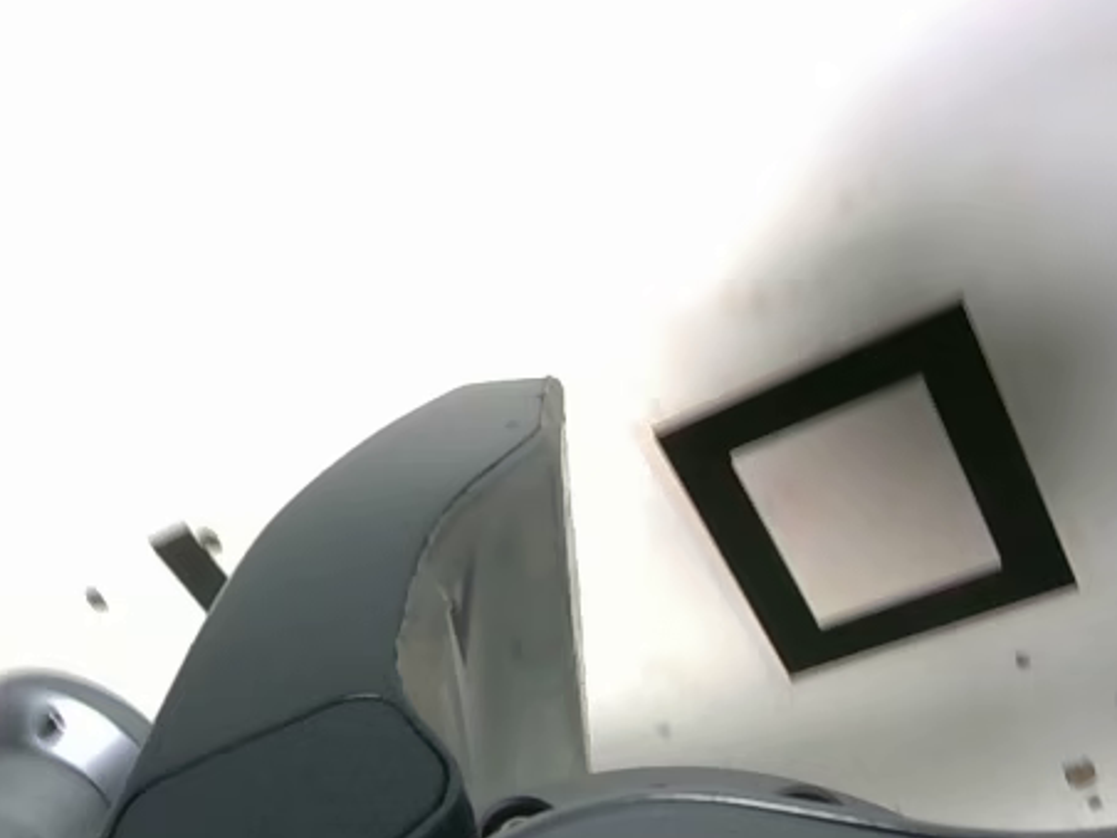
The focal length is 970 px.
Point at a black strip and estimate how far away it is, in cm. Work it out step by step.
Location: (937, 352)
Edge pixels: (729, 567), (1018, 444)
Span in the image = √((1018 − 729)² + (567 − 444)²) = 314 px
Actual span ≈ 9.6 cm
Depth = focal length × actual span / span in the image = 970 × 9.6 / 314 = 29.7 cm
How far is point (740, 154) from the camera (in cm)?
26.0
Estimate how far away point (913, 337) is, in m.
0.275
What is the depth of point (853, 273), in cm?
26.9
